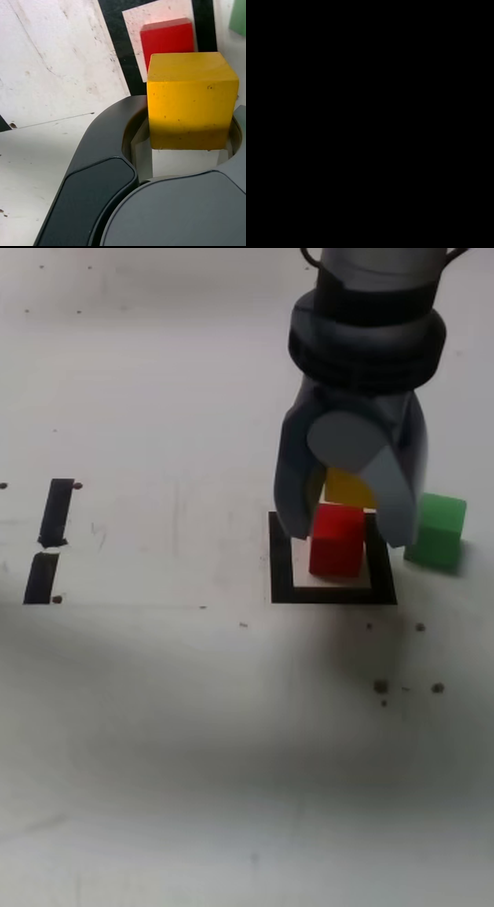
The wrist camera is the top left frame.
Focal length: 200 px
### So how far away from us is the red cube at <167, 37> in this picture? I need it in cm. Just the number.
15.5

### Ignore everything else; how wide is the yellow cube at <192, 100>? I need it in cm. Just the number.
3.8

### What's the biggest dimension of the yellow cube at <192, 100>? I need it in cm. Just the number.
5.4

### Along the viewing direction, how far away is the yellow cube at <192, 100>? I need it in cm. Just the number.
8.7

